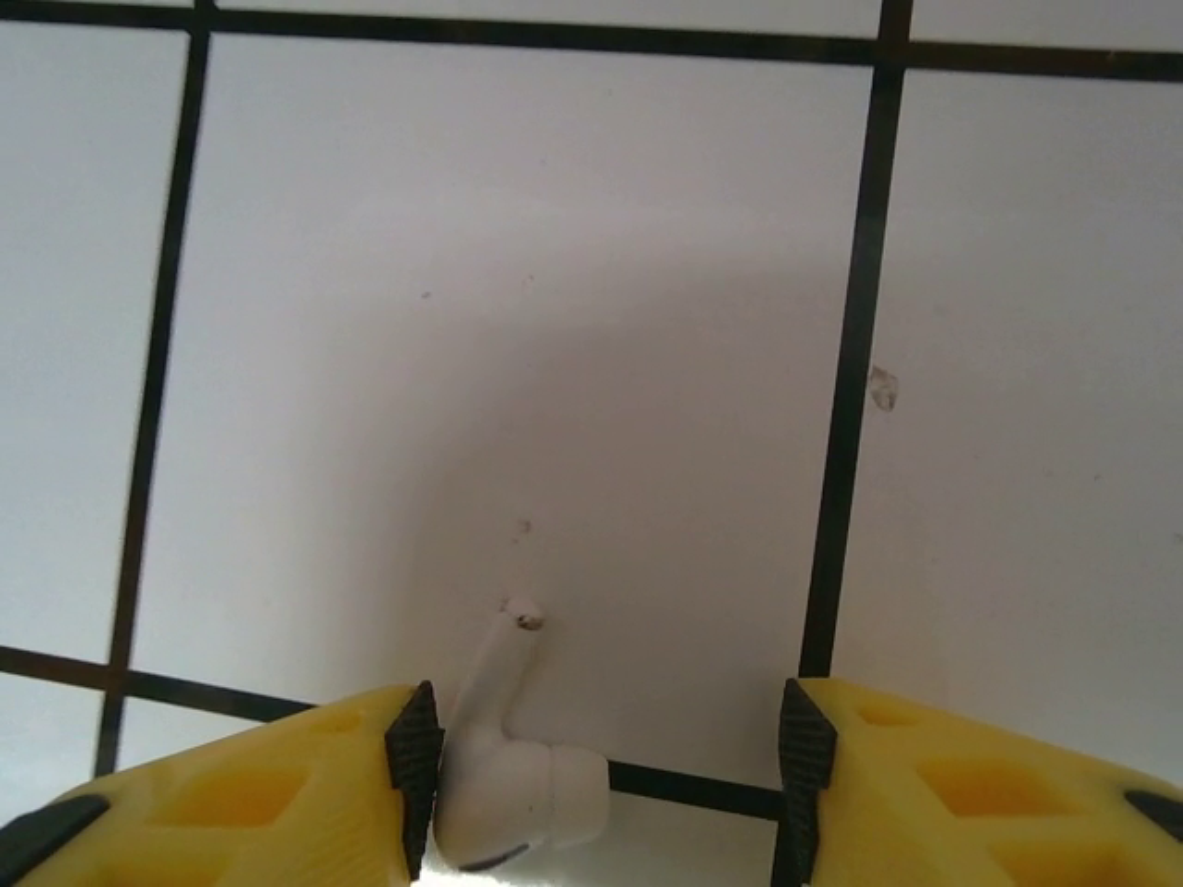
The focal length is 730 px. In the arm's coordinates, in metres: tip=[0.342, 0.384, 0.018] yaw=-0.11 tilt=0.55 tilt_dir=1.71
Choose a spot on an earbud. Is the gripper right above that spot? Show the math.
Earbud: at (514, 795)
Going straight down, the gripper lands at: (612, 708)
Error right in the picture ≈ -0.012 m
Error up in the picture ≈ -0.008 m
Picture right, in the arm's axes = (cos(yaw), sin(yaw)) = (cos(-0.11), sin(-0.11)) = (0.994, -0.110)
Picture up, in the arm's axes = (-sin(yaw), cos(yaw)) = (0.110, 0.994)
Move = error right · picture right + error up · picture up = -0.012 · (0.994, -0.110) + (-0.008) · (0.110, 0.994) = (-0.013, -0.007) m
Target = tip + move = (0.342, 0.384) + (-0.013, -0.007) = (0.329, 0.377) m
Length of the move = √((-0.013)² + (-0.007)²) = 0.015 m
Lined up (within 0.02 m)? 0.015 < 0.02, so yes
